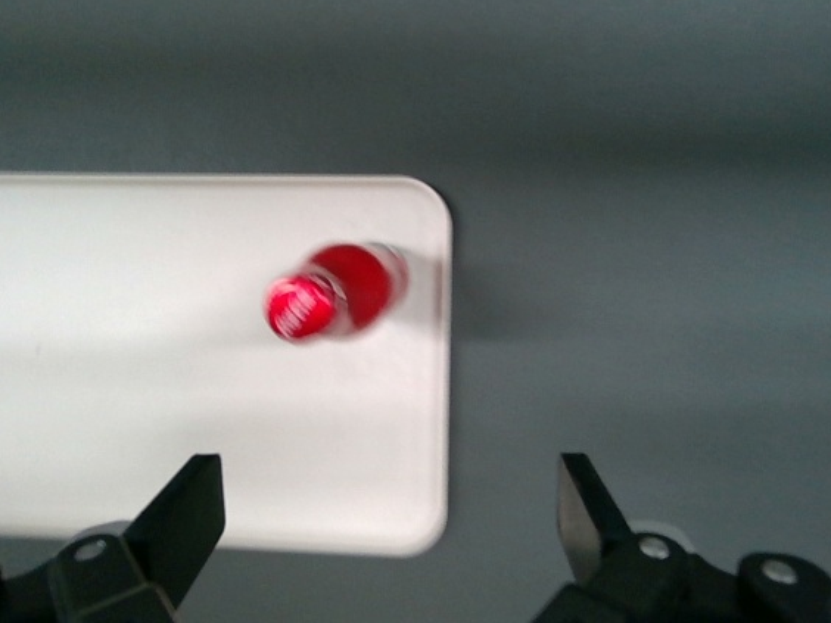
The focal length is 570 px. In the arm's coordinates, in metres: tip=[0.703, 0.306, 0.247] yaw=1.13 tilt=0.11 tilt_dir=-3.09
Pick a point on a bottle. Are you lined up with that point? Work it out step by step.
Bottle: pixel (332, 293)
Where the gripper would land: (426, 335)
Offset right in the picture ≈ -0.033 m
Offset up in the picture ≈ 0.041 m
Picture right, in the arm's axes = (cos(yaw), sin(yaw)) = (cos(1.13), sin(1.13)) = (0.427, 0.904)
Picture up, in the arm's axes = (-sin(yaw), cos(yaw)) = (-0.904, 0.427)
Move = offset right * picture right + offset up * picture up = -0.033 * (0.427, 0.904) + 0.041 * (-0.904, 0.427) = (-0.051, -0.012) m
New position = tip + move = (0.703, 0.306) + (-0.051, -0.012) = (0.652, 0.294) m
Length of the move = sqrt((-0.051)^2 + (-0.012)^2) = 0.052 m
Lined up (within 0.02 m)? 0.052 >= 0.02, so no
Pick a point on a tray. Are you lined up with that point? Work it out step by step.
Tray: pixel (118, 357)
Where the gripper would land: (426, 335)
Offset right in the picture ≈ -0.224 m
Offset up in the picture ≈ -0.013 m
Picture right, in the arm's axes = (cos(yaw), sin(yaw)) = (cos(1.13), sin(1.13)) = (0.427, 0.904)
Picture up, in the arm's axes = (-sin(yaw), cos(yaw)) = (-0.904, 0.427)
Move = offset right * picture right + offset up * picture up = -0.224 * (0.427, 0.904) + (-0.013) * (-0.904, 0.427) = (-0.084, -0.208) m
New position = tip + move = (0.703, 0.306) + (-0.084, -0.208) = (0.619, 0.098) m
Length of the move = sqrt((-0.084)^2 + (-0.208)^2) = 0.224 m
Lined up (within 0.02 m)? 0.224 >= 0.02, so no
